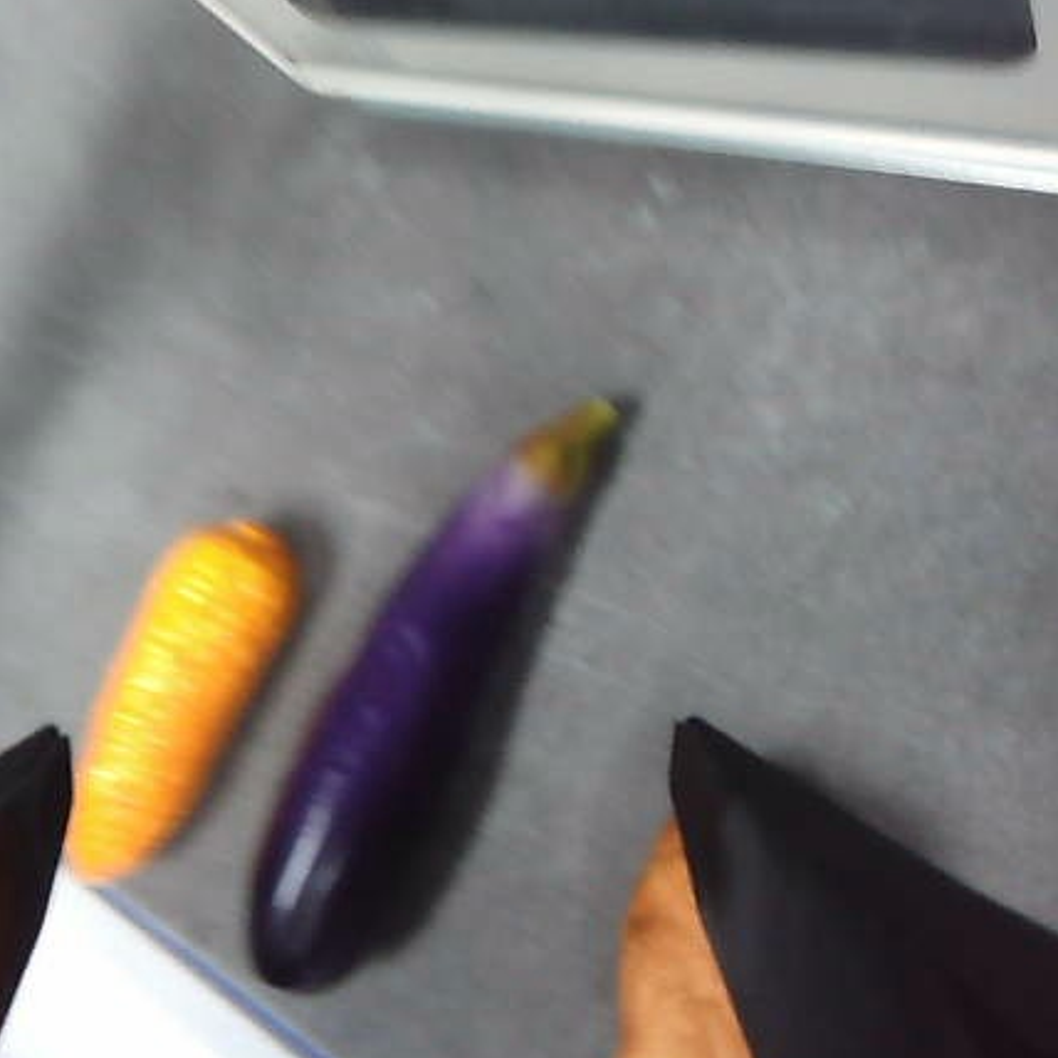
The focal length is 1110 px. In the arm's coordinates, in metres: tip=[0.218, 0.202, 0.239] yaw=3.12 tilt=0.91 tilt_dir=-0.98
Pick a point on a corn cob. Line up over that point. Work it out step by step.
Corn cob: at (181, 681)
Where the gripper would land: (859, 834)
Error right in the image ≈ -0.199 m
Error up in the image ≈ 0.049 m
Image right, in the arm's axes = (cos(yaw), sin(yaw)) = (cos(3.12), sin(3.12)) = (-1.000, 0.022)
Image up, in the arm's axes = (-sin(yaw), cos(yaw)) = (-0.022, -1.000)
Move = error right * image right + error up * image up = -0.199 * (-1.000, 0.022) + 0.049 * (-0.022, -1.000) = (0.198, -0.053) m
New position = tip + move = (0.218, 0.202) + (0.198, -0.053) = (0.416, 0.149) m
Length of the move = sqrt(0.198^2 + (-0.053)^2) = 0.205 m
Already lined up (within 0.02 m)? 0.205 >= 0.02, so no
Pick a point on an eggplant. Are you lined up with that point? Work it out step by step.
Eggplant: at (414, 671)
Where the gripper would land: (859, 834)
Error right in the image ≈ -0.106 m
Error up in the image ≈ 0.045 m
Image right, in the arm's axes = (cos(yaw), sin(yaw)) = (cos(3.12), sin(3.12)) = (-1.000, 0.022)
Image up, in the arm's axes = (-sin(yaw), cos(yaw)) = (-0.022, -1.000)
Move = error right * image right + error up * image up = -0.106 * (-1.000, 0.022) + 0.045 * (-0.022, -1.000) = (0.105, -0.047) m
New position = tip + move = (0.218, 0.202) + (0.105, -0.047) = (0.323, 0.155) m
Length of the move = sqrt(0.105^2 + (-0.047)^2) = 0.115 m
Lined up (within 0.02 m)? 0.115 >= 0.02, so no
